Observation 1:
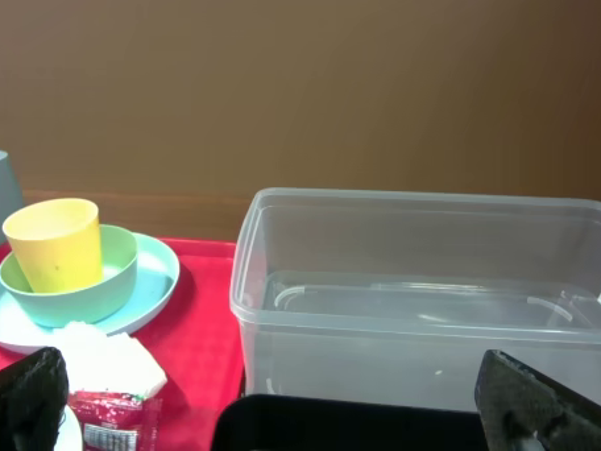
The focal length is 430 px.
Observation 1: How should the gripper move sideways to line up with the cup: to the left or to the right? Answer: left
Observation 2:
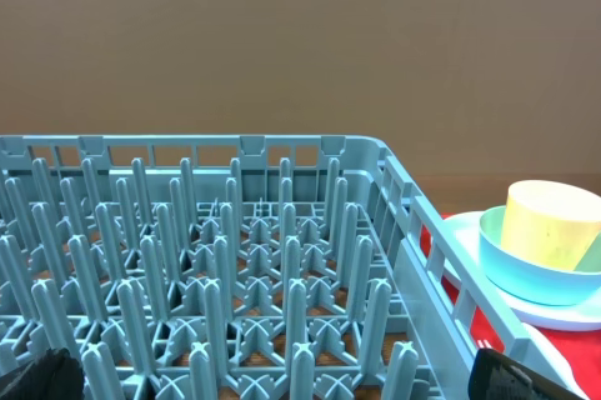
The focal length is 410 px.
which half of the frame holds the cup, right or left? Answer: right
